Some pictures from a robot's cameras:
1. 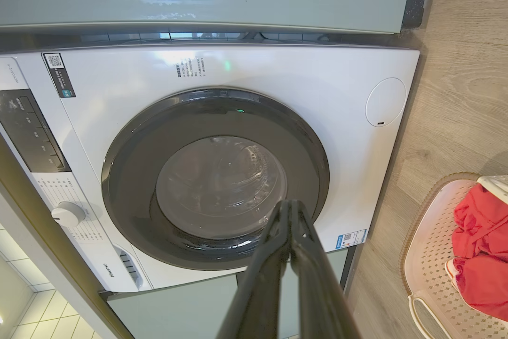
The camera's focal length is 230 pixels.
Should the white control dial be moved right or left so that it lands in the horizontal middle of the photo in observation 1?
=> right
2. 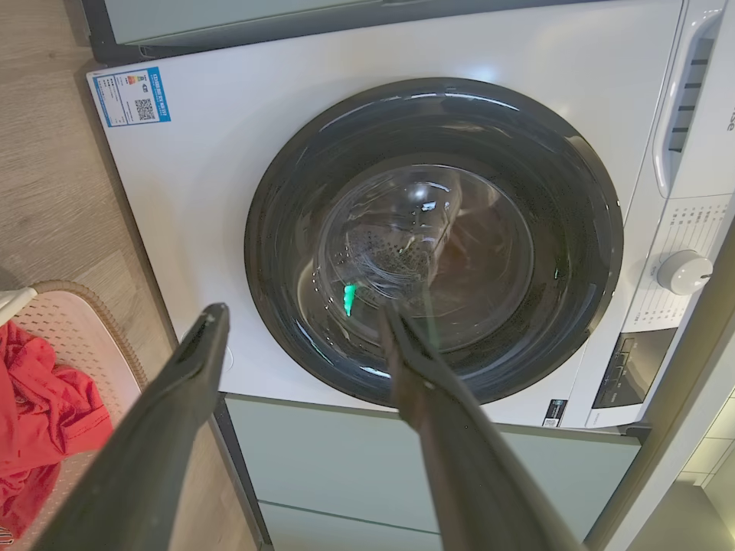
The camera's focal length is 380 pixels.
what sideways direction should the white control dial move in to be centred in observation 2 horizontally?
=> left
